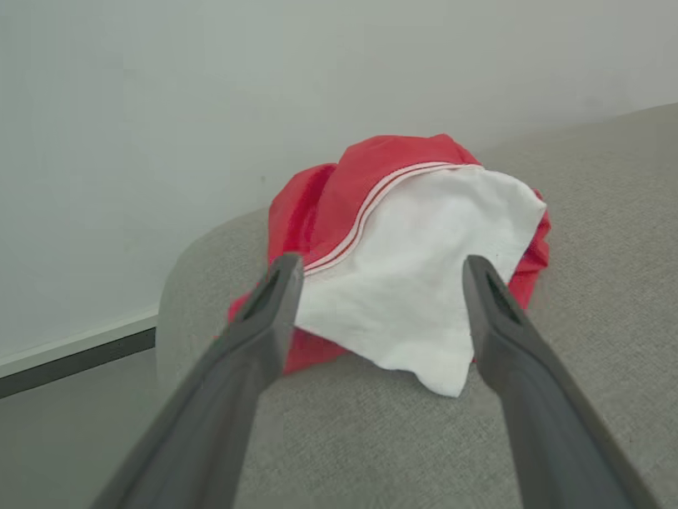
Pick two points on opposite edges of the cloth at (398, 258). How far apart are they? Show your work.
True size ~ 17.1 cm
Edges: (268, 240), (536, 278)
Apparent size = sqrt((536 - 268)**2 + (278 - 240)**2) = 271 px
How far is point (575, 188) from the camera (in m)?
0.36
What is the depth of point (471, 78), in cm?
69.9
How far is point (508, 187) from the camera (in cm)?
20.1
